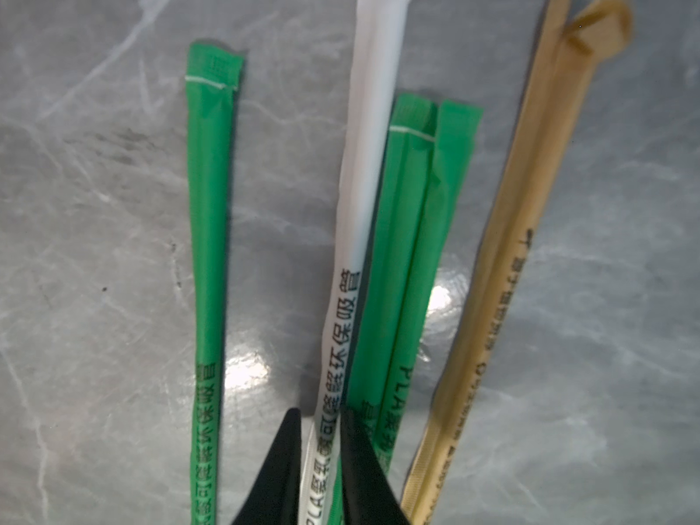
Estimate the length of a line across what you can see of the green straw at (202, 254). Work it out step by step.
Real size ≈ 13.1 cm
Edge pixels: (190, 473), (215, 46)
Apparent size = sqrt((215 - 190)^2 + (473 - 46)^2) = 428 px
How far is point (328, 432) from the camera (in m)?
0.098
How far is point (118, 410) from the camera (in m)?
0.105
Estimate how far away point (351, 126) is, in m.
0.077
